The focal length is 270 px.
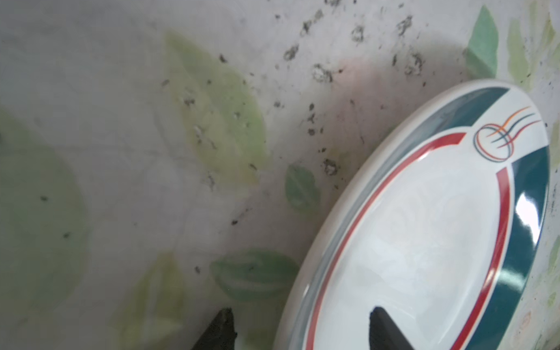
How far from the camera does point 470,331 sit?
170 millimetres

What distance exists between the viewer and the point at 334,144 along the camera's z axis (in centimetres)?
10.2

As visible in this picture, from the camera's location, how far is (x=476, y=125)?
0.114 m

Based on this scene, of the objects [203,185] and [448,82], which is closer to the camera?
[203,185]

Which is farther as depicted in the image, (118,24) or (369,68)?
(369,68)

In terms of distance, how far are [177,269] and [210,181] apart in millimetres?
27

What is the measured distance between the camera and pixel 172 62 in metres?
0.072

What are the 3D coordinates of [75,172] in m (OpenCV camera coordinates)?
(-0.047, 0.000, 0.069)

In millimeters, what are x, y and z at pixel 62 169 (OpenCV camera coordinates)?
(-49, -1, 67)

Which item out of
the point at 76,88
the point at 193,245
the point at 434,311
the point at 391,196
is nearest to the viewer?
the point at 76,88

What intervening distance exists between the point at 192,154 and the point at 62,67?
3.2 cm

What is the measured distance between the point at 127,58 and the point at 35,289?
56 mm

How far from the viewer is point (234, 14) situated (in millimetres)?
75

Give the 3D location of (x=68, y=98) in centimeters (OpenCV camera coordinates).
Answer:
(-4.6, -1.6, 6.5)

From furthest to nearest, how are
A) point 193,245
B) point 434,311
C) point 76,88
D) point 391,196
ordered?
point 434,311, point 391,196, point 193,245, point 76,88

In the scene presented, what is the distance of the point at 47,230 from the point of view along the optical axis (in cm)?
6.9

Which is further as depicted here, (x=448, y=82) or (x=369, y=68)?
(x=448, y=82)

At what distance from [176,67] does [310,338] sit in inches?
3.80

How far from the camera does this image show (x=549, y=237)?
0.259 metres

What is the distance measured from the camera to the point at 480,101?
0.341 feet

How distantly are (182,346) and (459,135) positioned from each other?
13.1cm

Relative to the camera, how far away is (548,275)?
0.960ft

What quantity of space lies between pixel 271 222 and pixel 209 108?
42 millimetres
